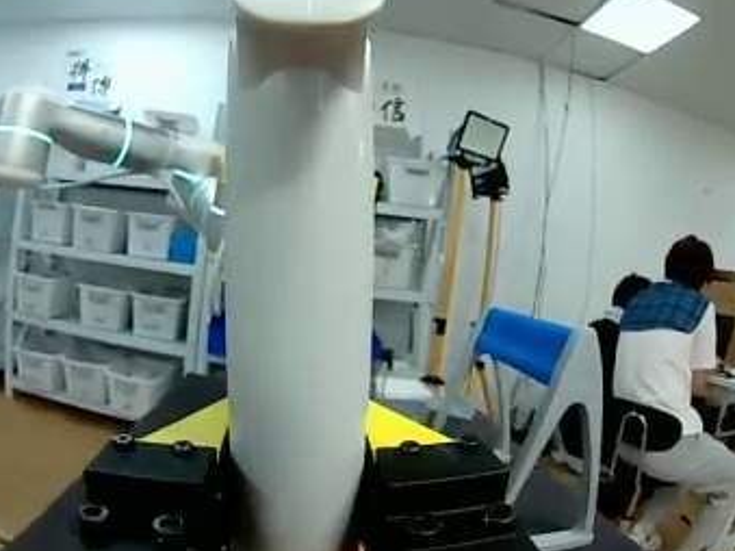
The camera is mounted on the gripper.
Q: distance between pixel [187, 61] and the tall white plastic pipette near [295, 315]? Use feet.
10.3 feet.
How far is the tall white plastic pipette near [295, 315] from where the picture was taken? Use feet.
0.2 feet.
Distance of pixel [191, 352] from the lens? Use feet.
7.1 feet.
Checking: how far is pixel [259, 150] from my camera right now? Use feet.
0.2 feet.
What's the range from the camera to pixel [174, 374]? Use feet.
7.6 feet.
Depth estimate for pixel [150, 207], please. Use feet.
8.2 feet.
